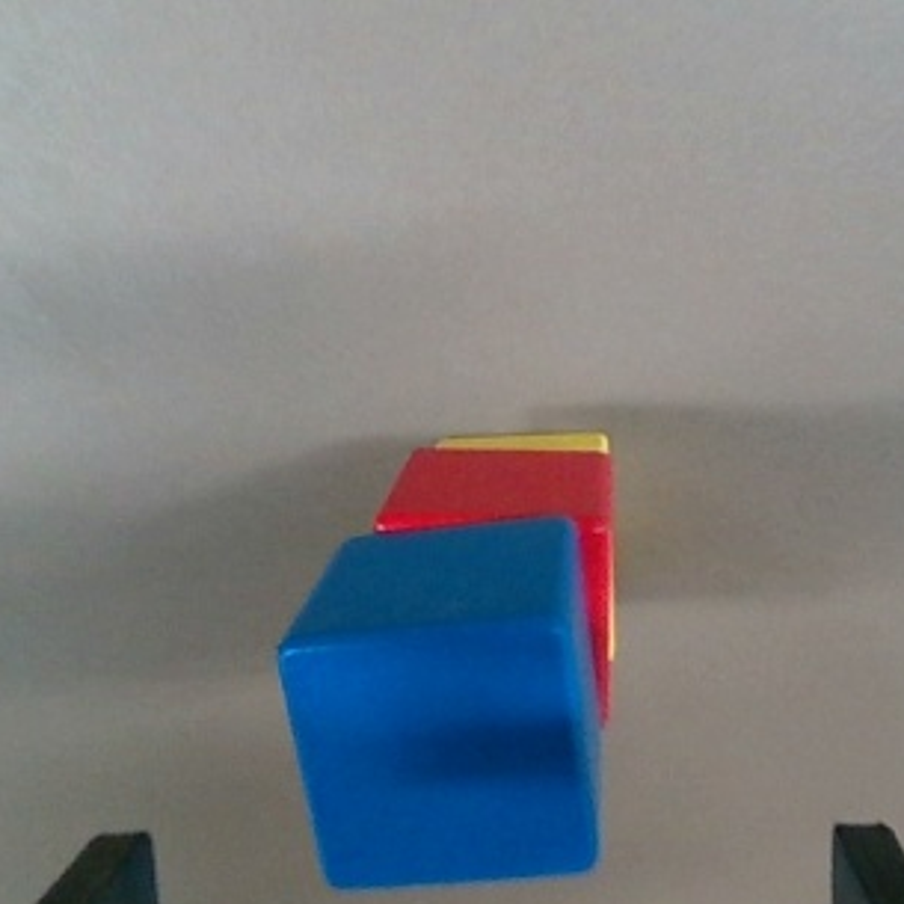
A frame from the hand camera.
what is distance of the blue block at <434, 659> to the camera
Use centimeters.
18.6 cm

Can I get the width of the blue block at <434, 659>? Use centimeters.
5.1 cm

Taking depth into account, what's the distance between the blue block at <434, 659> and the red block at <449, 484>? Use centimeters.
7.5 cm

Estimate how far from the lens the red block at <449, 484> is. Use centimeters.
25.6 cm

